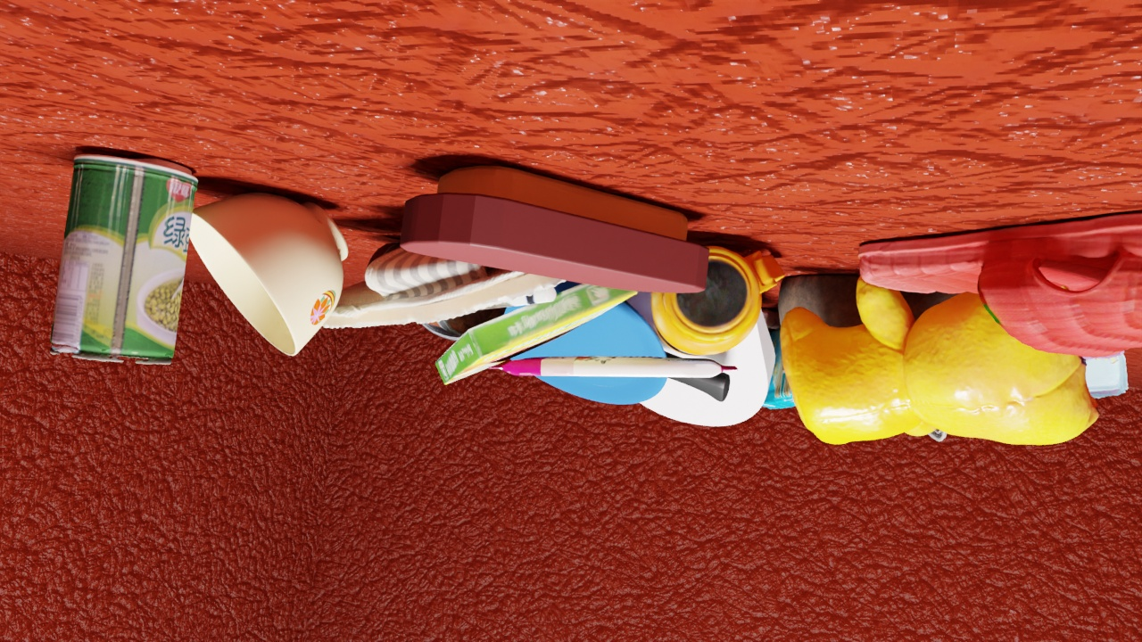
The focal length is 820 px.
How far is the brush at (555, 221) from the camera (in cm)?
44.2
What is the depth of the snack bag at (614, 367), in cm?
66.9
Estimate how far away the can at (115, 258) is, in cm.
49.6
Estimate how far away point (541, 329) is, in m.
0.651
